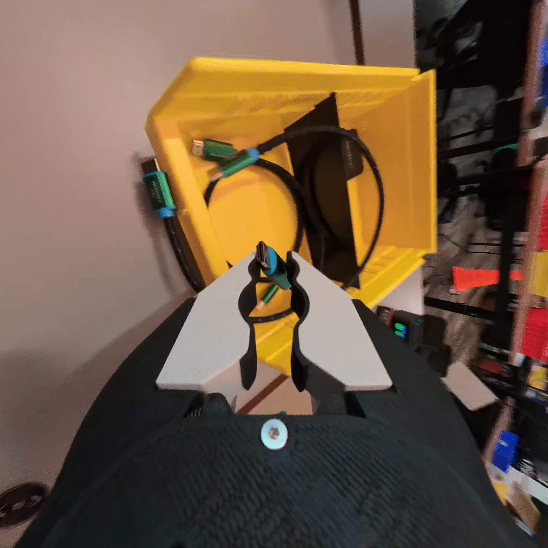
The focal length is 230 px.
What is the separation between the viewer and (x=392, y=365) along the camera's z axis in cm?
6.8

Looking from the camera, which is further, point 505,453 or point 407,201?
point 505,453

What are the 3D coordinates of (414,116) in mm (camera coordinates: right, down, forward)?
(168, -188, 275)

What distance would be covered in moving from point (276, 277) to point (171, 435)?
93mm

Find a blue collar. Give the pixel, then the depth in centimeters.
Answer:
(274, 268), 12.8 centimeters

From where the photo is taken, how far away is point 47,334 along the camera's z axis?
17.5cm

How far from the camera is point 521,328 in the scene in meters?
1.34

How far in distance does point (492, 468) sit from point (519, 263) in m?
2.16

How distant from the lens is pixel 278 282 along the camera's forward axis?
0.14 m

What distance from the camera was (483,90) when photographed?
222.9cm

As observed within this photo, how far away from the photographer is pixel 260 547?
36mm

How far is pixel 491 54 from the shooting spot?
1203mm

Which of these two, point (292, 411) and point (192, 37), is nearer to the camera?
point (192, 37)

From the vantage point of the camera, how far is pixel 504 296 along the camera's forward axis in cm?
142.3

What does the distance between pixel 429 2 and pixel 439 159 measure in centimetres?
109.7

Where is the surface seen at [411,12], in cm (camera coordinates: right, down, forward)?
(22.6, -43.0, 37.8)

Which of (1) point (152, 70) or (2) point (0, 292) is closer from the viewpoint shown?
(2) point (0, 292)

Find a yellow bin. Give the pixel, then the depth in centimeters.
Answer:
(296, 88), 17.4 centimeters

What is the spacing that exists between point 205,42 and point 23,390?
323mm
